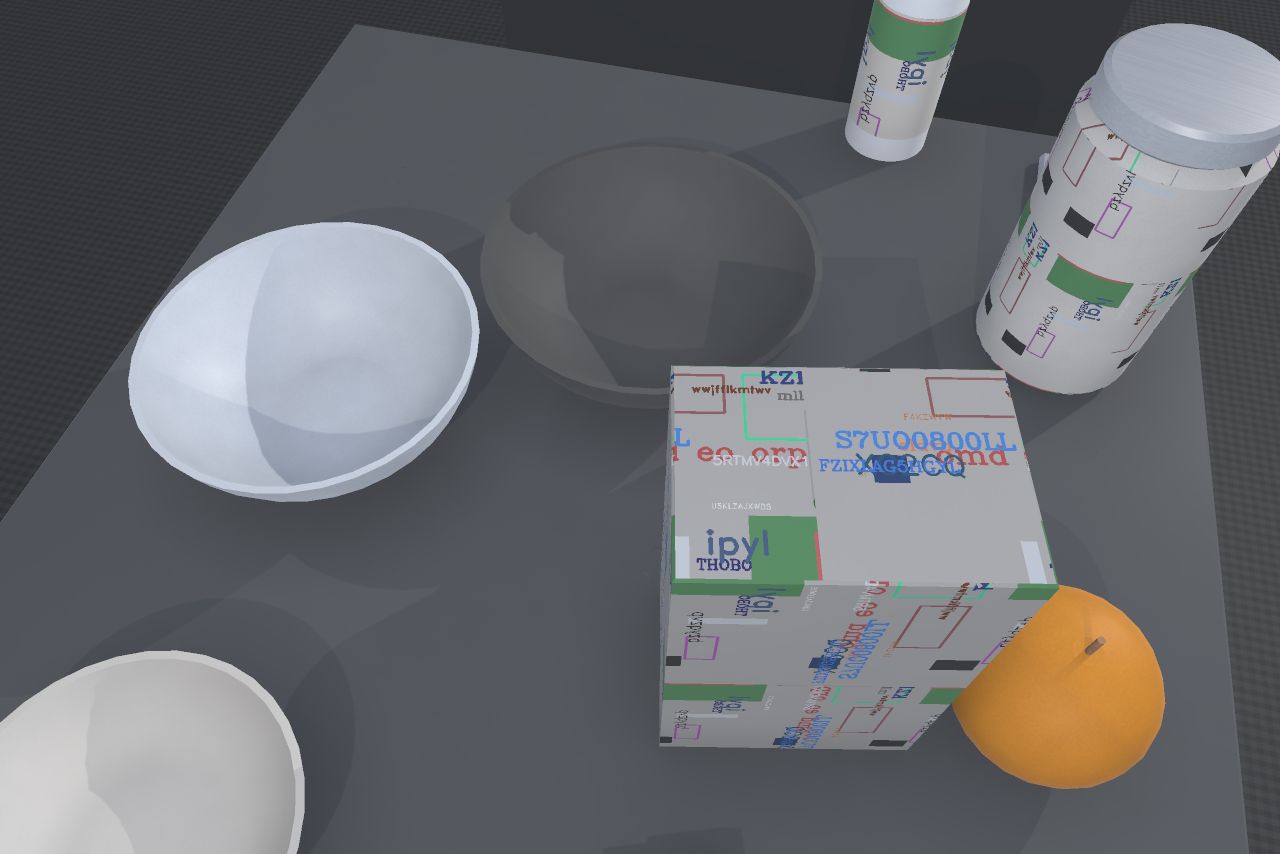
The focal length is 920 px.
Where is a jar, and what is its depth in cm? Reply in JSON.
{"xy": [1131, 203], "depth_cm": 33.5}
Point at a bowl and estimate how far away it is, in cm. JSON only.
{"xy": [305, 361], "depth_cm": 43.5}
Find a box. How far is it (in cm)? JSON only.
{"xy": [839, 552], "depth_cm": 22.2}
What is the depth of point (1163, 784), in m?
0.336
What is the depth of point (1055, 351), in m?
0.404
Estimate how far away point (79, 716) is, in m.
0.331
